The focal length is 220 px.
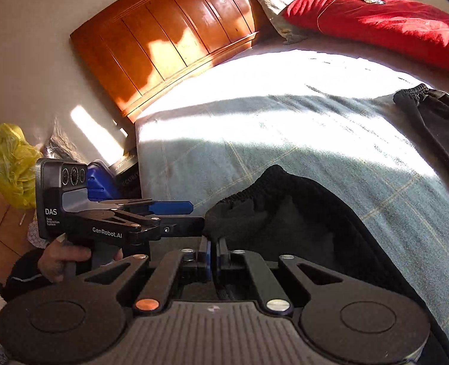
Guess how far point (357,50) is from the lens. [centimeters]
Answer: Estimated at 50.9 centimetres.
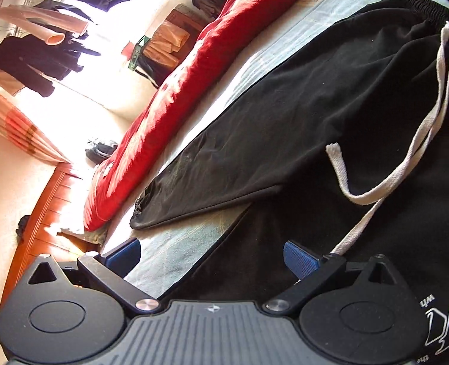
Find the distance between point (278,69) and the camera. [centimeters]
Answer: 34.2 centimetres, roughly.
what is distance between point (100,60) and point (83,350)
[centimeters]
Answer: ~278.8 centimetres
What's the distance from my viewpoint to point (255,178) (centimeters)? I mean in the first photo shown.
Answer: That's 33.9 centimetres.
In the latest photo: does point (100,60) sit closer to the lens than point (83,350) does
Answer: nope
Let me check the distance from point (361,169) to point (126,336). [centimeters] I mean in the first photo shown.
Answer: Roughly 31.0 centimetres.
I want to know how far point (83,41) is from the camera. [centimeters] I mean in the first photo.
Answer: 72.8 centimetres or so.
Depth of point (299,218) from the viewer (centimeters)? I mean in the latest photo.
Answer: 19.0 centimetres, roughly.
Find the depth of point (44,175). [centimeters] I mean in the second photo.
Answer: 137.0 centimetres from the camera.
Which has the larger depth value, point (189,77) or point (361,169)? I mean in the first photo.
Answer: Point (189,77), it's more distant.
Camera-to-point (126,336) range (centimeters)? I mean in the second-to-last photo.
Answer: The camera is 4.1 centimetres from point (126,336).
